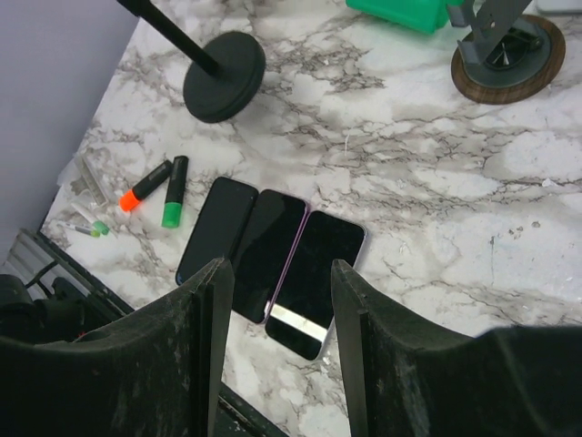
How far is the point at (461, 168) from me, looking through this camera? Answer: approximately 13.2in
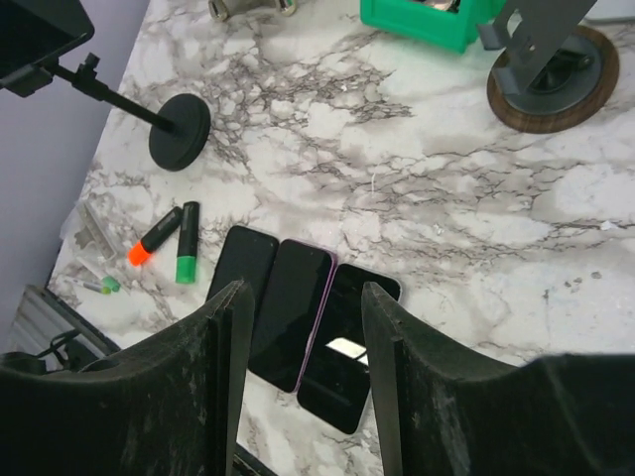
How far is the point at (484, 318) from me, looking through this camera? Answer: approximately 12.2in
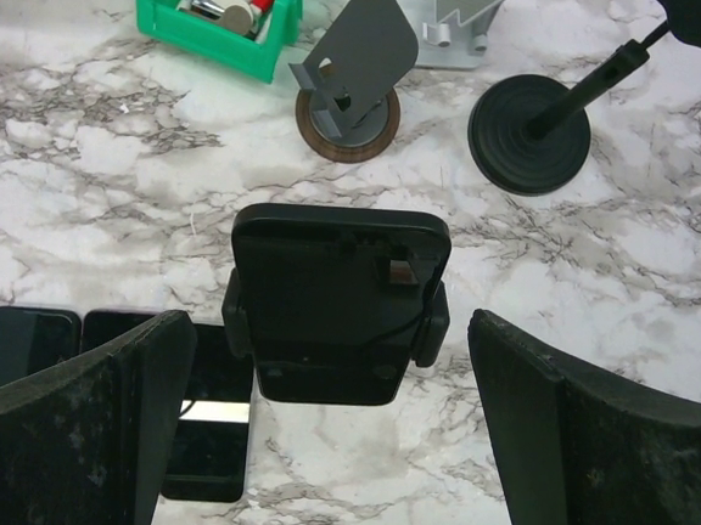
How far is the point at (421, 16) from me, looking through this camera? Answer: approximately 17.4in
